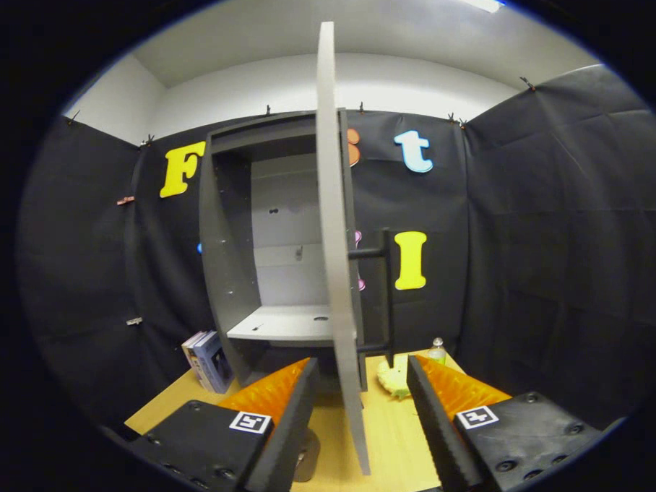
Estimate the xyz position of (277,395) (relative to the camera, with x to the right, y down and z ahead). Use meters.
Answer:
(-0.027, 0.079, 0.089)

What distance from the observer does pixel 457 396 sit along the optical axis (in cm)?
7.1

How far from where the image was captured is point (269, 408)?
3.03 inches

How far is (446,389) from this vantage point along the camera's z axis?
80 mm

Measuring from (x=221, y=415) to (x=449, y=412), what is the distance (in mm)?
90

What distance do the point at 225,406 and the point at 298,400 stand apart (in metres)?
0.035

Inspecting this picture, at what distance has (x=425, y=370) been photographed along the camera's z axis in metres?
0.102

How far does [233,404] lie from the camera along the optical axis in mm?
77

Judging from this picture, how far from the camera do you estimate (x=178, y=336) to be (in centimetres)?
86.8

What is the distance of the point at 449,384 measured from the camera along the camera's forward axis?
0.271 feet

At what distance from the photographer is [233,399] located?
8.1cm

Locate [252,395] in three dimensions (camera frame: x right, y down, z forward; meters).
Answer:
(-0.039, 0.079, 0.087)
